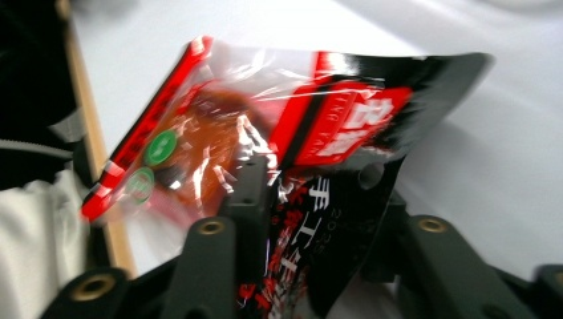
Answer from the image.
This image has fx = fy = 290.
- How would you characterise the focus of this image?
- The image is somewhat blurred, particularly towards its edges.
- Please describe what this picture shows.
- A dark robotic gripper is positioned at a glossy red and black food packet with a clear window, which is above a white surface.
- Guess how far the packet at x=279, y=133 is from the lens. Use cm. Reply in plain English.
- The packet at x=279, y=133 has a depth from the camera of 10.0 cm.
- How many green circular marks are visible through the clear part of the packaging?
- Two green circles
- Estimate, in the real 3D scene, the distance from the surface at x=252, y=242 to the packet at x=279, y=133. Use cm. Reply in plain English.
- Straight-line distance, the surface at x=252, y=242 to the packet at x=279, y=133: 4.1 cm.
